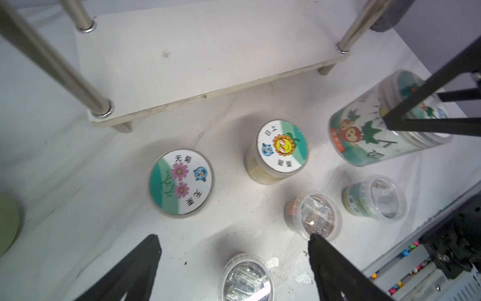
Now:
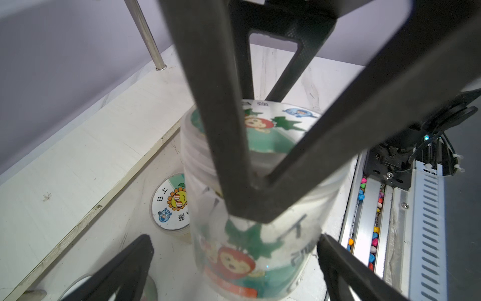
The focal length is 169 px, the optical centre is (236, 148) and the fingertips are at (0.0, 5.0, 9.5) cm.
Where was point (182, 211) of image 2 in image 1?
[282, 157]
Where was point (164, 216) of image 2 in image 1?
[267, 151]
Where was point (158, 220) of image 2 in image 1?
[261, 150]
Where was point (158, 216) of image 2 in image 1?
[262, 146]
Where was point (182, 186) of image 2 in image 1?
[289, 135]
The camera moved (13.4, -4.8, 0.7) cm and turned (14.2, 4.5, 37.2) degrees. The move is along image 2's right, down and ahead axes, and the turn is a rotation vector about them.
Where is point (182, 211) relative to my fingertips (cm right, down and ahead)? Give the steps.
Match in image 1: (282, 157)
Lens distortion: small
Without the rotation = (282, 157) rotated by (-14.2, -4.5, -37.2) degrees = (279, 171)
Disparity in x = 279 − 182 = 97 px
Pixels from centre = 279 − 236 = 43 px
Depth = (focal length × move right − pixels from centre × move ahead) ÷ disparity = (169 × 13.4 − 43 × 0.7) ÷ 97 = (2264.6 − 30.1) ÷ 97 = 2234.5 ÷ 97 = 23.0 cm
Right of the camera ≈ -7.4 cm
Down from the camera ≈ 8.0 cm
From the fingertips = (right, down, depth) − fingertips = (-7.4, 8.0, 23.0) − (0.0, 5.0, 9.5) = (-7.4, 3.0, 13.5) cm
Would closing now pinch that exact spot? no
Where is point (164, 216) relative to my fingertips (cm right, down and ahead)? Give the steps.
Match in image 1: (267, 151)
Lens distortion: small
Without the rotation = (267, 151) rotated by (-14.2, -4.5, -37.2) degrees = (264, 175)
Disparity in x = 264 − 164 = 100 px
Pixels from centre = 264 − 236 = 28 px
Depth = (focal length × move right − pixels from centre × move ahead) ÷ disparity = (169 × 13.4 − 28 × 0.7) ÷ 100 = (2264.6 − 19.6) ÷ 100 = 2245 ÷ 100 = 22.4 cm
Right of the camera ≈ -9.5 cm
Down from the camera ≈ 8.5 cm
From the fingertips = (right, down, depth) − fingertips = (-9.5, 8.5, 22.4) − (0.0, 5.0, 9.5) = (-9.5, 3.5, 12.9) cm
Would closing now pinch that exact spot? no
